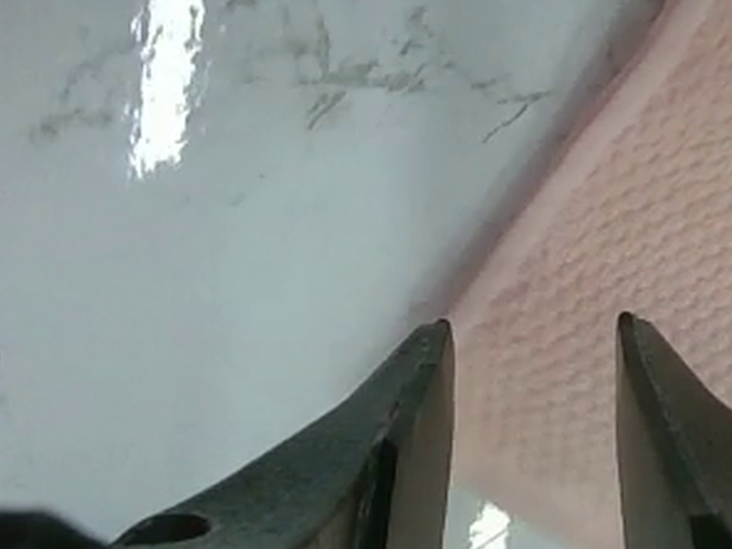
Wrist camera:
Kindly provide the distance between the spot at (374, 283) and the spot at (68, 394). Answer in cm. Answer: 7.3 cm.
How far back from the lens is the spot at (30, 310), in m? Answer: 0.219 m.
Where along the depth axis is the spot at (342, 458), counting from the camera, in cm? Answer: 9.6 cm.
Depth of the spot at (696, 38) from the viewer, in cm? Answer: 18.4 cm.
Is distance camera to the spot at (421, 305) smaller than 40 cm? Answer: Yes.
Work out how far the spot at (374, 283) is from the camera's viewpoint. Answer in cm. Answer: 21.3 cm.
